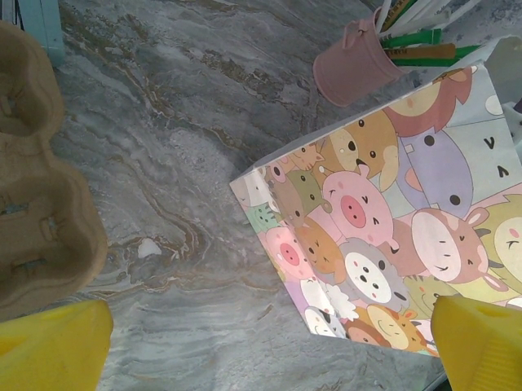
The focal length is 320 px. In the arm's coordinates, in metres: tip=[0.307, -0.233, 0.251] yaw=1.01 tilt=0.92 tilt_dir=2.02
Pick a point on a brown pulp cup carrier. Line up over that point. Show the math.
Brown pulp cup carrier: pixel (53, 248)
Going straight down, the gripper lands at: (116, 300)
Error right in the image ~ -0.055 m
Error up in the image ~ 0.040 m
Image right, in the arm's axes = (cos(yaw), sin(yaw)) = (cos(1.01), sin(1.01)) = (0.532, 0.847)
Image up, in the arm's axes = (-sin(yaw), cos(yaw)) = (-0.847, 0.532)
Move = error right * image right + error up * image up = -0.055 * (0.532, 0.847) + 0.040 * (-0.847, 0.532) = (-0.063, -0.025) m
New position = tip + move = (0.307, -0.233) + (-0.063, -0.025) = (0.244, -0.258) m
Length of the move = sqrt((-0.063)**2 + (-0.025)**2) = 0.068 m
Lined up to begin with (within 0.02 m)? 0.068 >= 0.02, so no
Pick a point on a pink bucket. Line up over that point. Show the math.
Pink bucket: pixel (356, 67)
Going straight down, the gripper lands at: (116, 300)
Error right in the image ~ 0.250 m
Error up in the image ~ 0.303 m
Image right, in the arm's axes = (cos(yaw), sin(yaw)) = (cos(1.01), sin(1.01)) = (0.532, 0.847)
Image up, in the arm's axes = (-sin(yaw), cos(yaw)) = (-0.847, 0.532)
Move = error right * image right + error up * image up = 0.250 * (0.532, 0.847) + 0.303 * (-0.847, 0.532) = (-0.124, 0.373) m
New position = tip + move = (0.307, -0.233) + (-0.124, 0.373) = (0.183, 0.140) m
Length of the move = sqrt((-0.124)**2 + 0.373**2) = 0.393 m
Lined up to begin with (within 0.02 m)? 0.393 >= 0.02, so no
